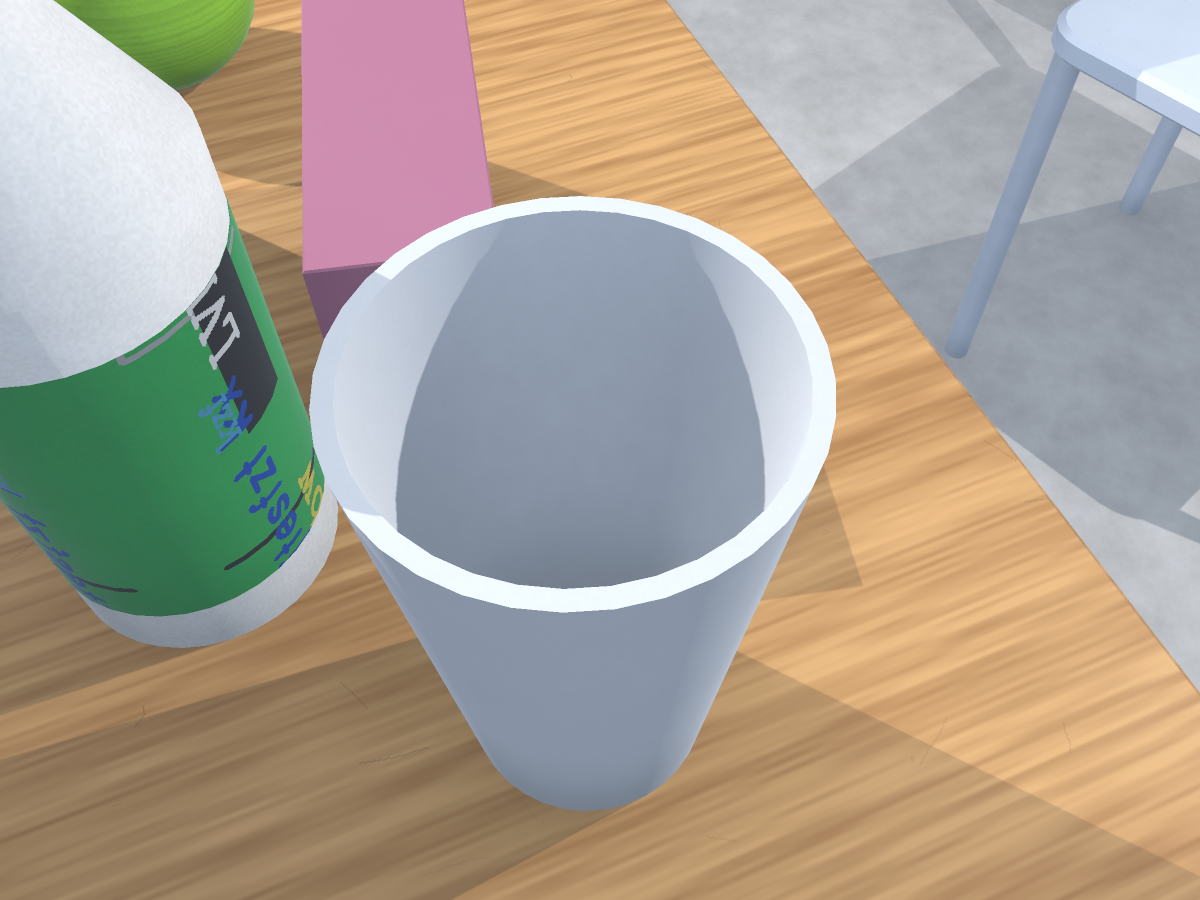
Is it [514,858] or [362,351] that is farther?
[514,858]

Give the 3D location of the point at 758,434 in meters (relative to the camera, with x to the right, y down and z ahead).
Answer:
(0.024, -0.002, 0.171)

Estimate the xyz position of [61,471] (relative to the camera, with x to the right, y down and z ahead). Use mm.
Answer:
(-88, 4, 185)

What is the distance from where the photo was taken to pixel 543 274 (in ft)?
0.57

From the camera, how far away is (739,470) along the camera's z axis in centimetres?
18.2

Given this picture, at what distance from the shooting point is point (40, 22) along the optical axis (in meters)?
0.15

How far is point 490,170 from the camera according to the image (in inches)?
12.82

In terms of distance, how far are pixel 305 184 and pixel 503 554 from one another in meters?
0.09

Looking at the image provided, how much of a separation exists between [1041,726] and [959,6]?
184.3cm

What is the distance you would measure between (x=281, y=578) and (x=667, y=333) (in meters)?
0.11

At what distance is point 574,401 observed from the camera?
0.20m

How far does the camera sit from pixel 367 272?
0.23 m

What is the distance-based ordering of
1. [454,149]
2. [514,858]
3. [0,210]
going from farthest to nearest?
1. [454,149]
2. [514,858]
3. [0,210]

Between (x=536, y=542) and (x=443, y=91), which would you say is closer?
(x=536, y=542)

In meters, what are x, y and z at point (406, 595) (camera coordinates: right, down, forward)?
(-0.025, 0.019, 0.143)

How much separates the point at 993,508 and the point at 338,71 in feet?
0.60

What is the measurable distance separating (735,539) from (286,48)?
0.953 ft

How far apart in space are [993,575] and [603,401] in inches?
4.24

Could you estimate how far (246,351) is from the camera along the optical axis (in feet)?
0.64

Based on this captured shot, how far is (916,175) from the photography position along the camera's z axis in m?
1.60

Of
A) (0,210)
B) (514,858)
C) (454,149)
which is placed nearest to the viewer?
(0,210)

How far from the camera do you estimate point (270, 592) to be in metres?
0.24
